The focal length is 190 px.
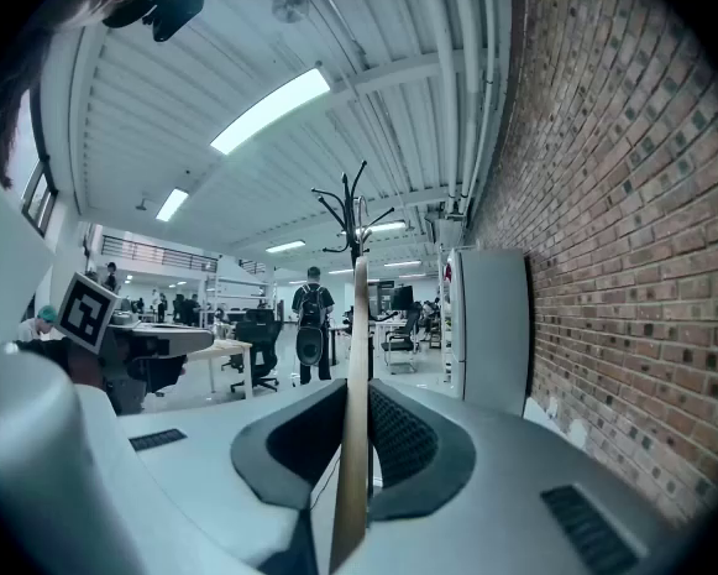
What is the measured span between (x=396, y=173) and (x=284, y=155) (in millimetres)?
1503

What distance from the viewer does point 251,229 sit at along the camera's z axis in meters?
3.770

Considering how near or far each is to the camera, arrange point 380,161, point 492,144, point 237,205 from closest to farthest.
point 492,144, point 380,161, point 237,205

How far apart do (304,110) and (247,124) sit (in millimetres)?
486

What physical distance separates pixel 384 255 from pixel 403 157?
3152 mm

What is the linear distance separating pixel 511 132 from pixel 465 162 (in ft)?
2.113

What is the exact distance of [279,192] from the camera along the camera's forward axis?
2.615 metres

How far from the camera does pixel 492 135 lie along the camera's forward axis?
3.959ft

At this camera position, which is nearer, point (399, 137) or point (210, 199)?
point (399, 137)

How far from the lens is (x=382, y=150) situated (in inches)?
75.33

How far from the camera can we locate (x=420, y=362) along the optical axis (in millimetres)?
3381

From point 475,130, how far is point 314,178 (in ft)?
6.791

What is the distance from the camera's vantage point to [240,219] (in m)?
3.264

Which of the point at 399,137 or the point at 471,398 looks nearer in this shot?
the point at 471,398

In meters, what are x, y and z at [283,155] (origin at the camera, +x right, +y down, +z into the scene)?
(-0.915, -1.588, 1.869)

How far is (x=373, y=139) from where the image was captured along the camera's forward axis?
1.746m

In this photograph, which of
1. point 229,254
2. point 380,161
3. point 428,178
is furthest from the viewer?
point 229,254

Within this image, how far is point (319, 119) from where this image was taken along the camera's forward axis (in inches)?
56.47

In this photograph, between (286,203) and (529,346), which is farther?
(286,203)

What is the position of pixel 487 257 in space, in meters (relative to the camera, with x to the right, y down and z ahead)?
(0.963, -0.218, 1.223)

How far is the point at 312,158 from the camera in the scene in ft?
6.548

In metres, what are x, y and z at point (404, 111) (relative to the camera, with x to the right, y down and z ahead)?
(0.443, -1.713, 1.375)

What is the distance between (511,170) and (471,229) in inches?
87.52
